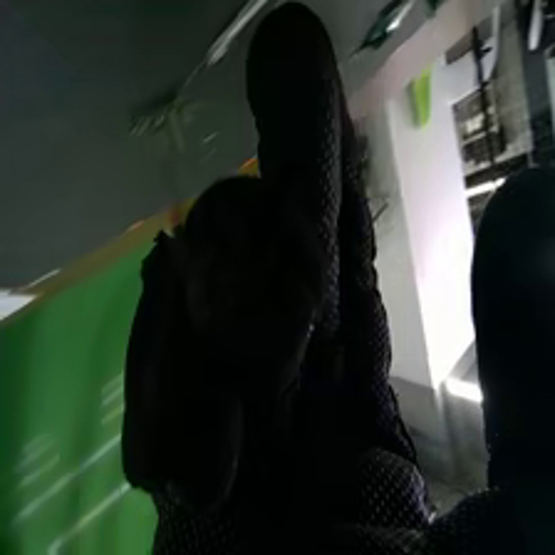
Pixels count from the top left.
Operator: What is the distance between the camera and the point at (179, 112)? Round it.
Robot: 19 cm
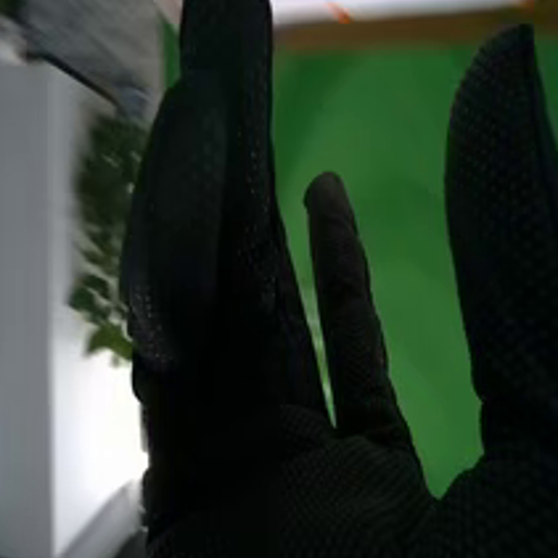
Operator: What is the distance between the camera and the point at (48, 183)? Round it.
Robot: 240 cm
